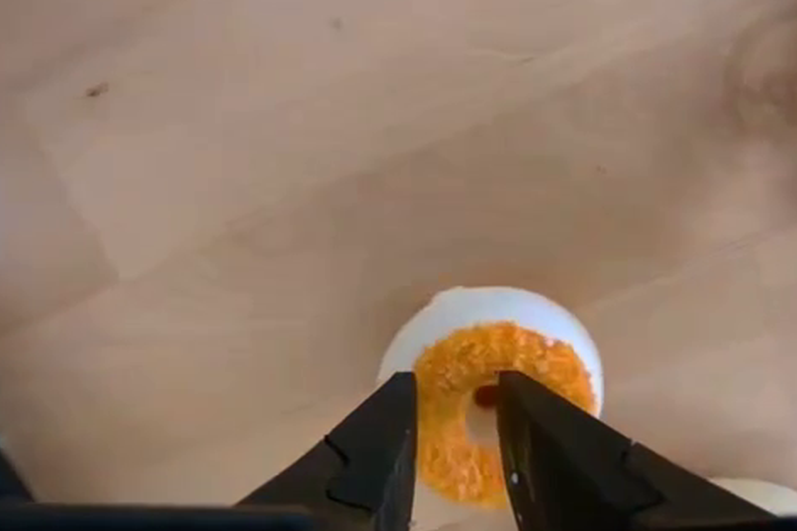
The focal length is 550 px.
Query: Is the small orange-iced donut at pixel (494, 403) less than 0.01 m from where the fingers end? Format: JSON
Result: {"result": false}
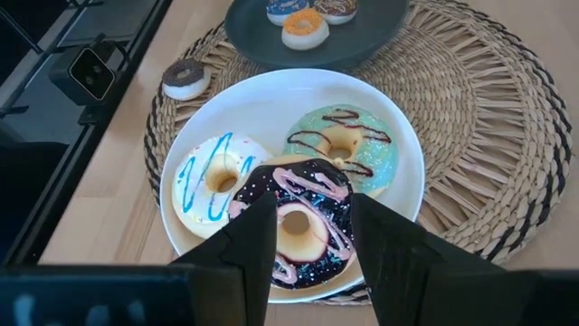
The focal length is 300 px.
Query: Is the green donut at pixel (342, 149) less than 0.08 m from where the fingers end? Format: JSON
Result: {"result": false}
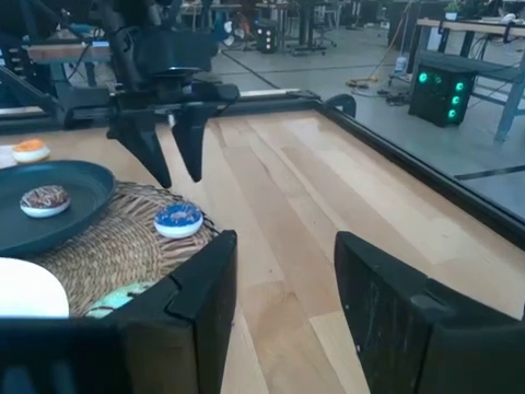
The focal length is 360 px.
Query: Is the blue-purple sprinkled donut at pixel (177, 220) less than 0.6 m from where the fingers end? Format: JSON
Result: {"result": true}
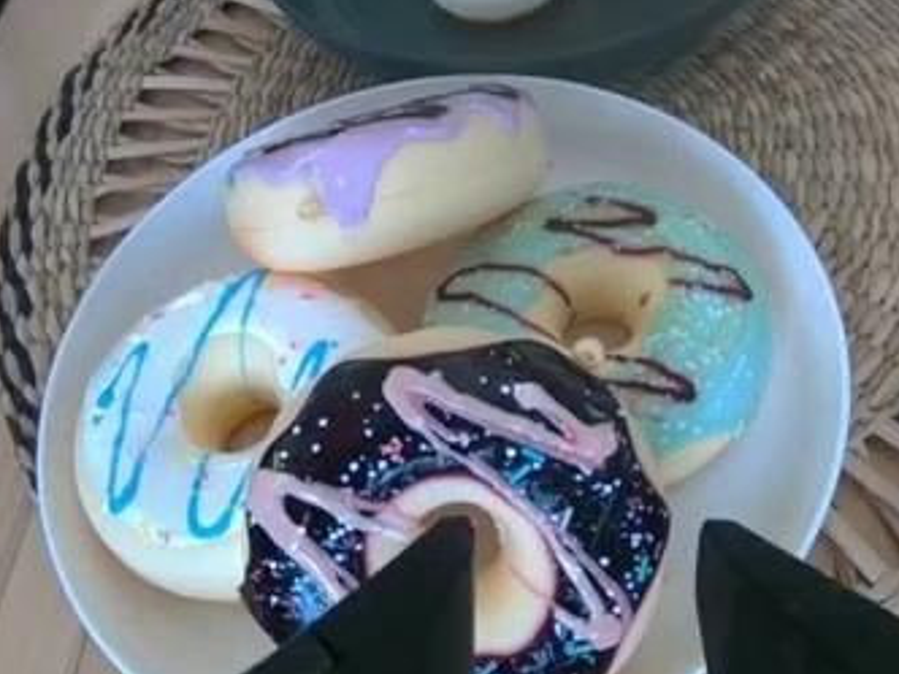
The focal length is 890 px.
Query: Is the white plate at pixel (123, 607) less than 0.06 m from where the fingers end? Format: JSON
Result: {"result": false}
